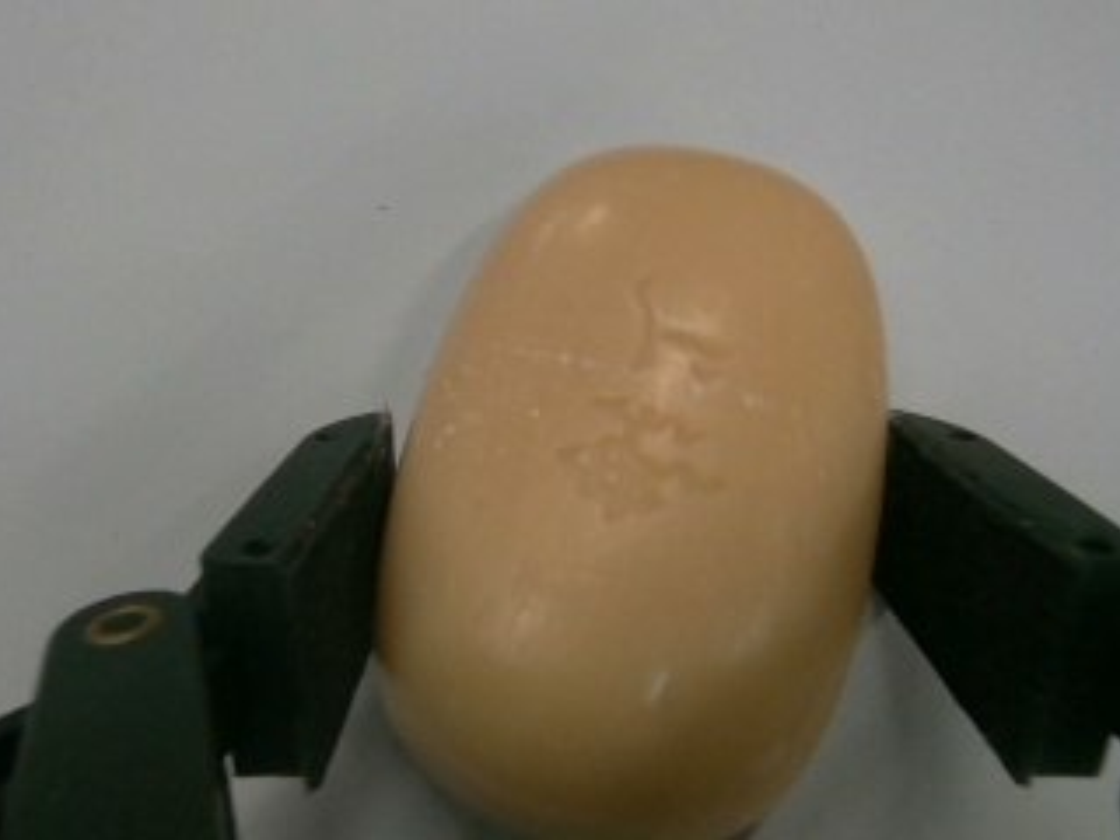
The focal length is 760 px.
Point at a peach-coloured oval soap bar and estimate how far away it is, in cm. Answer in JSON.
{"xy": [638, 495], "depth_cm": 7.5}
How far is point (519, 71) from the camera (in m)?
0.142
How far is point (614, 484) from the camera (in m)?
0.075
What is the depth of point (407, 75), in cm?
14.2
